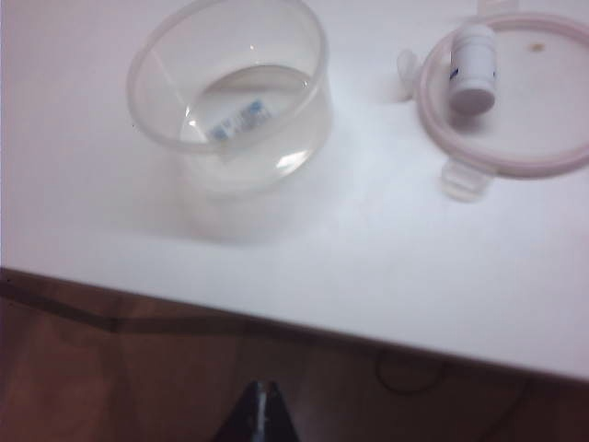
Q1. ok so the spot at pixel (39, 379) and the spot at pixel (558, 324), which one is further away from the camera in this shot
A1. the spot at pixel (39, 379)

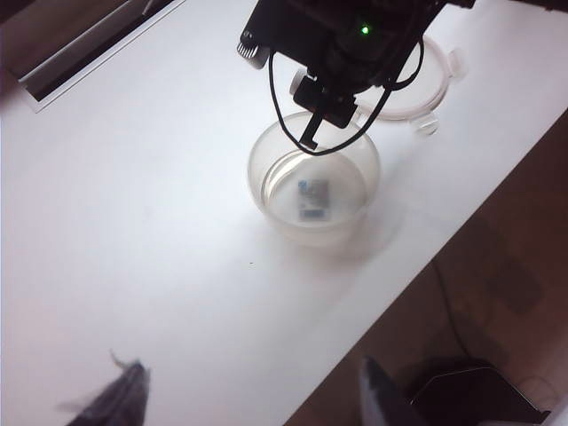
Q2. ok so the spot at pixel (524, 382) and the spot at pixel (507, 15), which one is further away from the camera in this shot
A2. the spot at pixel (524, 382)

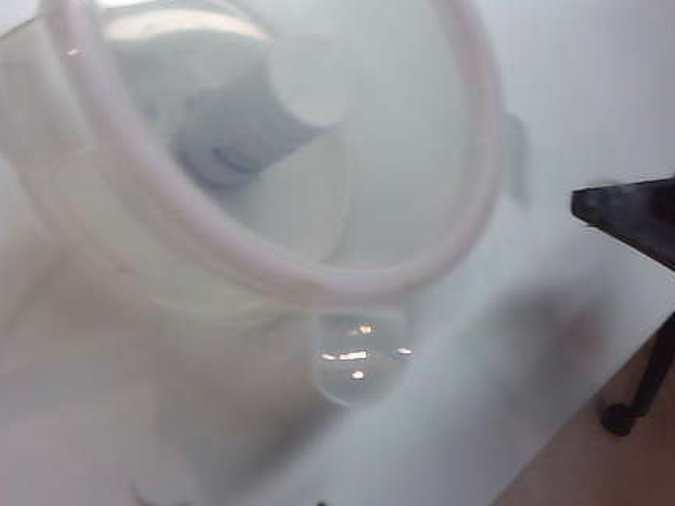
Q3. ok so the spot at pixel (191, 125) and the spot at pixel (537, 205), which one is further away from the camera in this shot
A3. the spot at pixel (537, 205)

